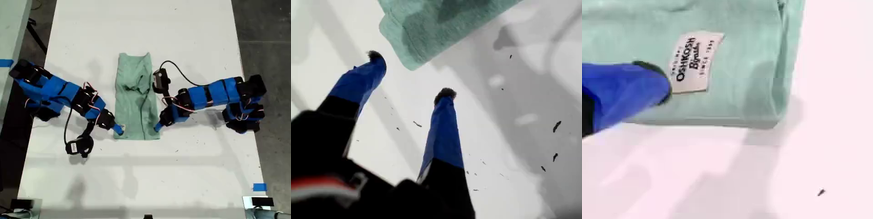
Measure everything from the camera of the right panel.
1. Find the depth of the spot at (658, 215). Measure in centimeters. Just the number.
17.0
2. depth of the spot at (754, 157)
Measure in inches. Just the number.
6.2
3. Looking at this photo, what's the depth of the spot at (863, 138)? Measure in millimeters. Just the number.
142
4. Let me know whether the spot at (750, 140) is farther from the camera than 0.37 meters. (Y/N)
N.
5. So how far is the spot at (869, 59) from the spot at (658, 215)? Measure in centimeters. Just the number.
9.7
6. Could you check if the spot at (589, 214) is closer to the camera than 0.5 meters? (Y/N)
Y.
